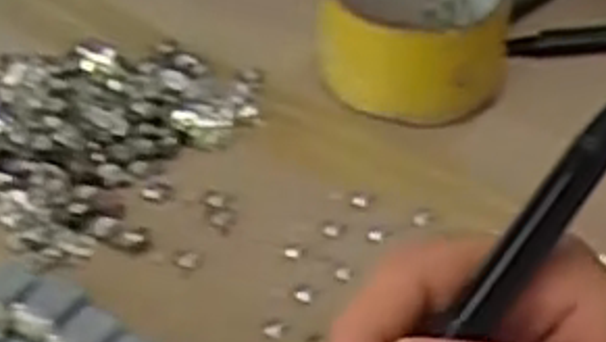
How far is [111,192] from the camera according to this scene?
50.8cm

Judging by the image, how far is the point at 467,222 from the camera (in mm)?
514

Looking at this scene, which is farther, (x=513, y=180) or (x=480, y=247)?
(x=513, y=180)

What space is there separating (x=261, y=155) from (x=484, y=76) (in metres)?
0.119

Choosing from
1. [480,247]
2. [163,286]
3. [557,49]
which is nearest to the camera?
[480,247]

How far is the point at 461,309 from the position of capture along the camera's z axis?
0.314 meters

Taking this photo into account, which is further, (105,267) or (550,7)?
(550,7)

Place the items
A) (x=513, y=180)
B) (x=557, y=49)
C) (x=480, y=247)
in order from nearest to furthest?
(x=480, y=247) < (x=513, y=180) < (x=557, y=49)

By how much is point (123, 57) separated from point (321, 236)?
150 mm

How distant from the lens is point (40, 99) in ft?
1.785

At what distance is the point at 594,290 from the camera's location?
328 millimetres

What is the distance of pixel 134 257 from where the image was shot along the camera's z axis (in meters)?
0.477

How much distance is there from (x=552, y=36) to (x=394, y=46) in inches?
4.16

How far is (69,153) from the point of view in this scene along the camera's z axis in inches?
20.27

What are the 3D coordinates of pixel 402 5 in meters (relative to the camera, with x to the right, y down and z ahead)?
(0.049, -0.081, 0.606)

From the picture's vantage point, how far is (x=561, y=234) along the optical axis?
0.327m

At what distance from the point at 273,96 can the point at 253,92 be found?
0.037 ft

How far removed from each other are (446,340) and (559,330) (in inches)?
1.53

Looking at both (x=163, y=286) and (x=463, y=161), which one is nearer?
(x=163, y=286)

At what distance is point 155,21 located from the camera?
0.614 meters

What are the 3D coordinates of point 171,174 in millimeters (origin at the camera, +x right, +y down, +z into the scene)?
(-55, 1, 518)

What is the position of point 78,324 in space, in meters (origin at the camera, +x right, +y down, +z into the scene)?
(-0.078, 0.053, 0.429)

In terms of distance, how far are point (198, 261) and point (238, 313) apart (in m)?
0.032
